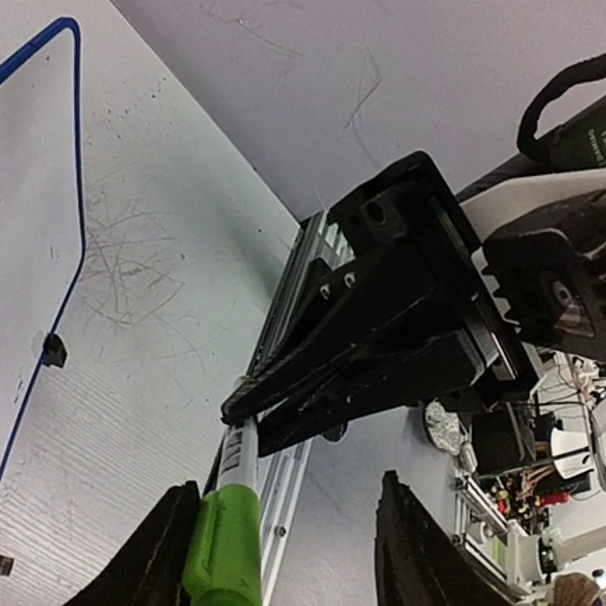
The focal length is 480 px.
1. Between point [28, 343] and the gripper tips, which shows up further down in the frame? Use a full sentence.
In the frame, the gripper tips appear further down.
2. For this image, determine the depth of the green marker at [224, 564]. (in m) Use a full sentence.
In this image, the depth of the green marker at [224, 564] is roughly 0.07 m.
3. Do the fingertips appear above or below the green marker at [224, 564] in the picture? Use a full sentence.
The fingertips appear above the green marker at [224, 564] in the picture.
